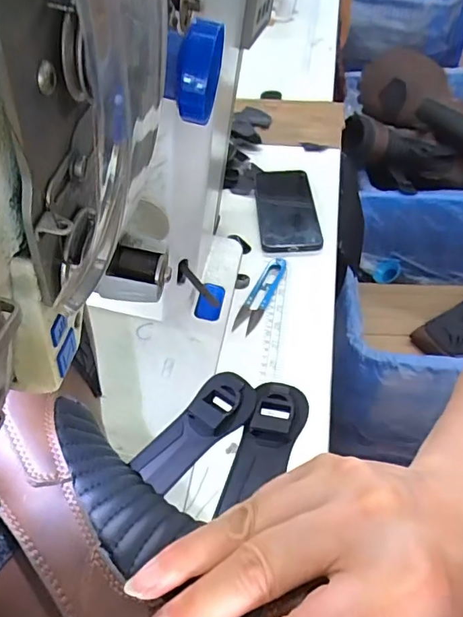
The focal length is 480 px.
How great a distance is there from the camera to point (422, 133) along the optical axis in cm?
110.2

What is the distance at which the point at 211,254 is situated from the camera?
1.958ft

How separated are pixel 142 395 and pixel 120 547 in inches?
10.34

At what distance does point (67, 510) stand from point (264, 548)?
0.309 ft

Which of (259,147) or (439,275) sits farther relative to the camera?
(439,275)

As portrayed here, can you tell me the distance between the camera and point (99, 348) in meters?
0.477

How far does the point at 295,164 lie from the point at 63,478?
70.0 centimetres

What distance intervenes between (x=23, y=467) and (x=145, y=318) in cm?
30.1

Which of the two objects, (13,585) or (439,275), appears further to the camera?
(439,275)

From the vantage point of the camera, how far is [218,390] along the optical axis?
27.9 centimetres

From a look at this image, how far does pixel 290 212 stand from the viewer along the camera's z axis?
654mm

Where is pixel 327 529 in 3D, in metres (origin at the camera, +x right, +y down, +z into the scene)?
(0.033, 0.076, 0.168)

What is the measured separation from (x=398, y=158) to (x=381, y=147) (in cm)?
5.6

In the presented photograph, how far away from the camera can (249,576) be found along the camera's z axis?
16.4 cm

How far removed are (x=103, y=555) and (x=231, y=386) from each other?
110mm

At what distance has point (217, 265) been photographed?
1.928ft

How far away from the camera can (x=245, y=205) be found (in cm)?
67.3

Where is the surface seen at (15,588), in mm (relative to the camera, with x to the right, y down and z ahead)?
(-92, 119, 205)

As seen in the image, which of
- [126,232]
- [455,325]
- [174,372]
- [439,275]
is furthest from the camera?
[439,275]

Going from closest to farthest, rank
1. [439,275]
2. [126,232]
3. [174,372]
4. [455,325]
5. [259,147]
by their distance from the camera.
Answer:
1. [126,232]
2. [174,372]
3. [259,147]
4. [455,325]
5. [439,275]

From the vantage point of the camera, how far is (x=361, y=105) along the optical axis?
120.3cm

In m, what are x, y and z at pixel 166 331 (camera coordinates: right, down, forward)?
(-0.069, 0.023, 0.506)
